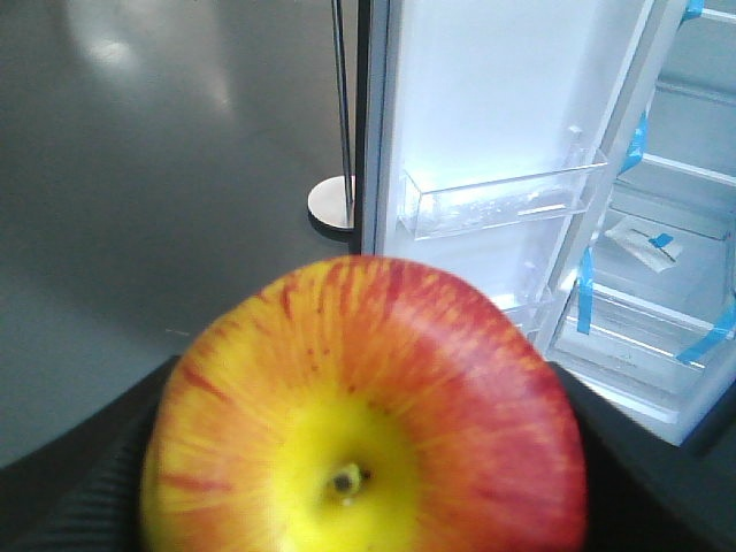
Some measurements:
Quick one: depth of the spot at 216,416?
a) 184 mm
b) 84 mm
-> b)
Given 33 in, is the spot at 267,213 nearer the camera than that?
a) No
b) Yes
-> a)
